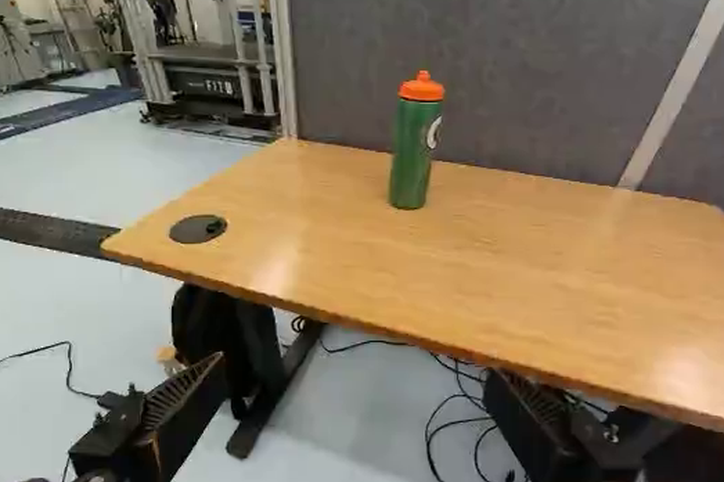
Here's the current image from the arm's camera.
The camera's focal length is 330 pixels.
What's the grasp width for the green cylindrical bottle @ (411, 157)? 0.069 meters
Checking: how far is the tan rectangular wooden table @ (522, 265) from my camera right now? 0.507 meters
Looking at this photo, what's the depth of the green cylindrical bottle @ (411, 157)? 0.565 meters
